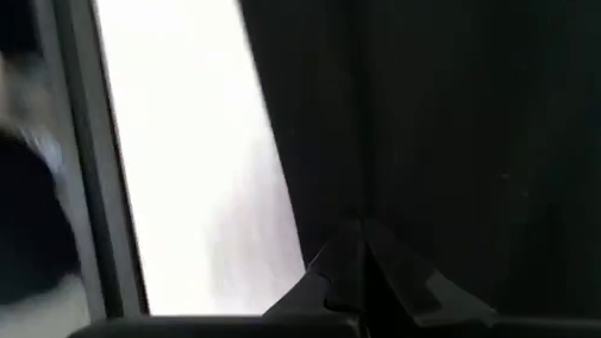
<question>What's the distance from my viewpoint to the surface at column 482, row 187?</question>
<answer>0.120 meters</answer>
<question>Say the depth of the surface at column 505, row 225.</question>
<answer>0.120 meters</answer>
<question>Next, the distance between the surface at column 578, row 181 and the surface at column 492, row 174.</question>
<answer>0.026 meters</answer>
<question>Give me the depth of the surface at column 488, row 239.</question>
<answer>0.121 meters</answer>
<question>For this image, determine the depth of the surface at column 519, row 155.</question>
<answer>0.118 meters</answer>
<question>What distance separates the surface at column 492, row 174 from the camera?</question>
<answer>0.120 meters</answer>
